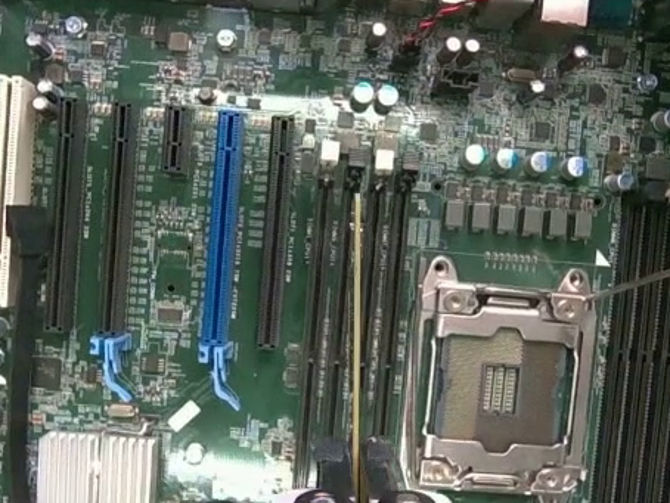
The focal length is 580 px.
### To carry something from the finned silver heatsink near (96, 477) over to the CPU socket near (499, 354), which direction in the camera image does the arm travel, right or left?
Right

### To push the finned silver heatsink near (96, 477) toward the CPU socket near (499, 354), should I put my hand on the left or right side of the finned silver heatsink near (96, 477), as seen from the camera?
Left

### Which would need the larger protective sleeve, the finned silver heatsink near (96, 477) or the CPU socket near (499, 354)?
The CPU socket

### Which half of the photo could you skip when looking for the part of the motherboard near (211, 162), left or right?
Right

